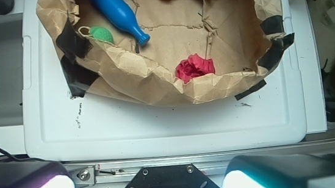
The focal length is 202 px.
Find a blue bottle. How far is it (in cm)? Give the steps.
Pixel: (117, 12)
Endpoints: (110, 21), (128, 4)
Span in the image = √((128 - 110)² + (21 - 4)²) = 25 px
Real span ≈ 3.5 cm
Distance from the camera = focal length × real span / span in the image = 202 × 3.5 / 25 = 28.3 cm
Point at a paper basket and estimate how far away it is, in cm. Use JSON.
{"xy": [158, 84], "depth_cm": 18.4}
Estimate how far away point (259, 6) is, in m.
0.194
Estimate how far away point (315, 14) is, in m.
0.298
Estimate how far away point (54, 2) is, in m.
0.209
